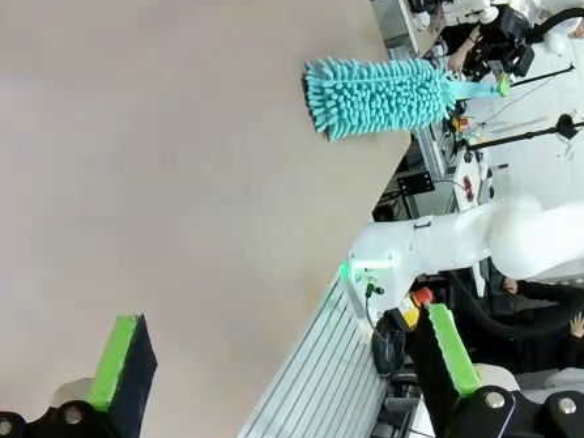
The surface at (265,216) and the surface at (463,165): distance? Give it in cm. about 204.5 cm
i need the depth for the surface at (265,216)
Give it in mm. about 470 mm
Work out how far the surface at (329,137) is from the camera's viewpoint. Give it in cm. about 62.0 cm
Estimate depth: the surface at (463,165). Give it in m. about 2.290 m
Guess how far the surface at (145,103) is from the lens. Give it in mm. about 346 mm
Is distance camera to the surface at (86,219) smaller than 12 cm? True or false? false
